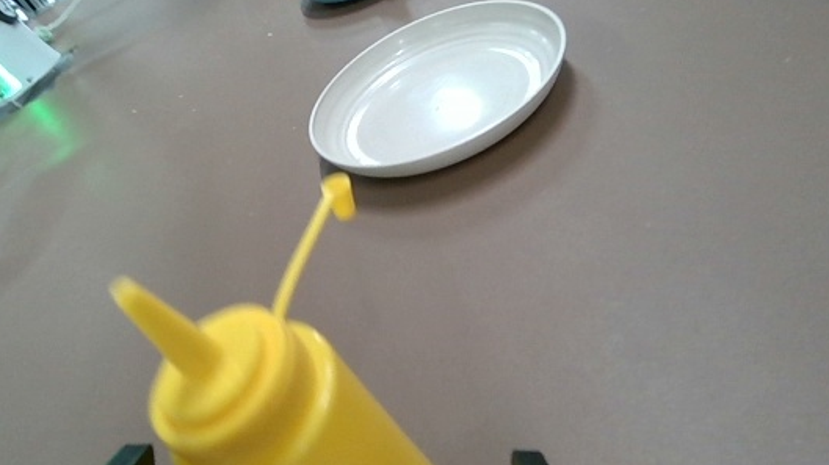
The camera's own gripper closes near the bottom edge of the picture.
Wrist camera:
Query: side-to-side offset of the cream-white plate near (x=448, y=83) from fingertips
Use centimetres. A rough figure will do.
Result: Roughly 7 centimetres right.
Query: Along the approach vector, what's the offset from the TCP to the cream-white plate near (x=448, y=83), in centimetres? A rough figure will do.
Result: It's 32 centimetres.
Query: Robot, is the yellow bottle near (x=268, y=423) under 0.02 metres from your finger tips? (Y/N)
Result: N
